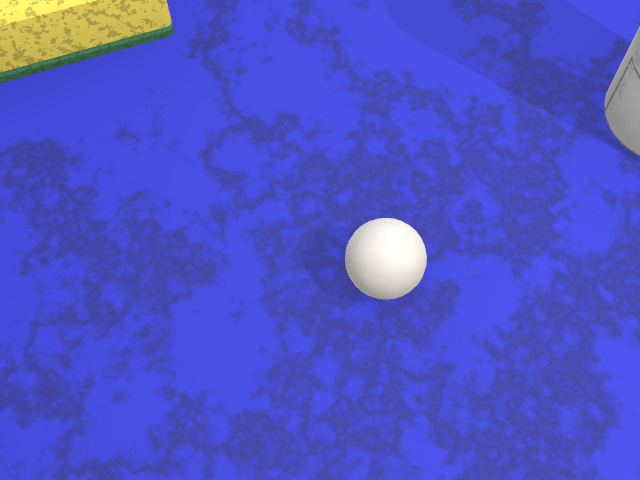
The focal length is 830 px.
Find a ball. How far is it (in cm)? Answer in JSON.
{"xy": [385, 258], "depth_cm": 30.7}
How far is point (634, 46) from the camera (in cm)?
33.2
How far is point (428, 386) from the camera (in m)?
0.317
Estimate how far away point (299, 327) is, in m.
0.328
